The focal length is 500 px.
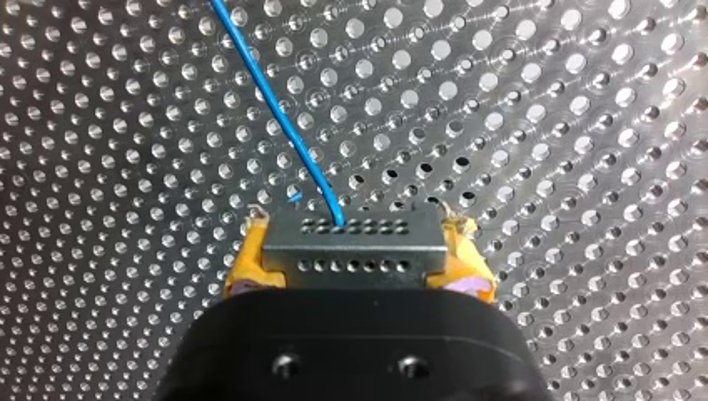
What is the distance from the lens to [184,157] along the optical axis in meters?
0.311

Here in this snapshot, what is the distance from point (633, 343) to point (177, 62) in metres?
0.304

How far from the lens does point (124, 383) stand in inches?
16.02

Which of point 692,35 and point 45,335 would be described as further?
point 45,335

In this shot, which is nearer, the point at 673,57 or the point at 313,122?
the point at 673,57

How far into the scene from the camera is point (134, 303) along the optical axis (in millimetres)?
369

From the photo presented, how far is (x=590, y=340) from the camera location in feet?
0.959

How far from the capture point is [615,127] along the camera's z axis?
244 millimetres

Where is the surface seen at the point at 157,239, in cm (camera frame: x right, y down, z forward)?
(-13.4, 1.7, 34.0)

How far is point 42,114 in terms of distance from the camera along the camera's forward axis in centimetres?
32.6

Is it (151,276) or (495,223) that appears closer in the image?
(495,223)

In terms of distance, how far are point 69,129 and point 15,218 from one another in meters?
0.094

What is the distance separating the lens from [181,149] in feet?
1.015

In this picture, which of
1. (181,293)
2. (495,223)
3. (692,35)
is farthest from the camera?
(181,293)

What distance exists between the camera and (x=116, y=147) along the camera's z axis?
324 millimetres

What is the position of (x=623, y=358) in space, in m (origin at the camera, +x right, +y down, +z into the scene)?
(0.154, 0.083, 0.290)

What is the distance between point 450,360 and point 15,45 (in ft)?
1.145

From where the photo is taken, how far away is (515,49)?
0.787 ft

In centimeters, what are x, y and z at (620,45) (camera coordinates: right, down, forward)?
(12.0, -7.7, 23.0)

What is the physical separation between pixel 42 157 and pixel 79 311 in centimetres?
12.3

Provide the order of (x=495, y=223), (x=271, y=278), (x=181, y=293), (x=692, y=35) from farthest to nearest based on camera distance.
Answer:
(x=181, y=293), (x=495, y=223), (x=692, y=35), (x=271, y=278)

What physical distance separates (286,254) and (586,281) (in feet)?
0.716
